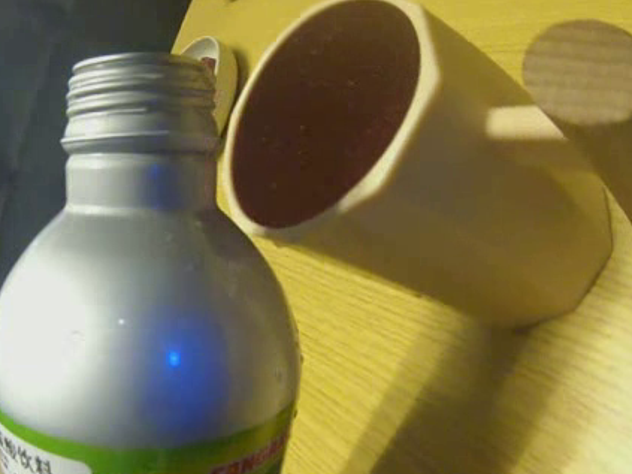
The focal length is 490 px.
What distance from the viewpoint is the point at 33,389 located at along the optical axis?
0.062 meters

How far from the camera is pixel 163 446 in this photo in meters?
0.065

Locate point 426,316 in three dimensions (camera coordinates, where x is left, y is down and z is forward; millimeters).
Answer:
(-48, 35, 202)

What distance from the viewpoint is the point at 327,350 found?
237mm

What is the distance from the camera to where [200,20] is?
25.14 inches

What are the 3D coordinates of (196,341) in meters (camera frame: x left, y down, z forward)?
(0.018, 0.018, 0.071)

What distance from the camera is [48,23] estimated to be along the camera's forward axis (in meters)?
0.666

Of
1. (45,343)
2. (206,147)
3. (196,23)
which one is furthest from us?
(196,23)

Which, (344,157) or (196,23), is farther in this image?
(196,23)

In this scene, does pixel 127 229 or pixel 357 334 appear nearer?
pixel 127 229

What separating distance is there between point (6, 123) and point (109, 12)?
0.293m

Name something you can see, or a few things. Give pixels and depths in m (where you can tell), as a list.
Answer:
- thick round handle (626, 147)
- cream cup (417, 163)
- silver bottle (142, 358): 0.066 m

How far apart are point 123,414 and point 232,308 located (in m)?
0.026

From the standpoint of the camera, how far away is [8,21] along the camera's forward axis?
62.9 cm

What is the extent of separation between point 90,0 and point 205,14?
25.3cm

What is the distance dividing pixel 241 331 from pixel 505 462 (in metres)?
0.126

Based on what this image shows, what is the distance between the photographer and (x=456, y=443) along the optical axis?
6.45 inches

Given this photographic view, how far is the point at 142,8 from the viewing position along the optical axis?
750 millimetres
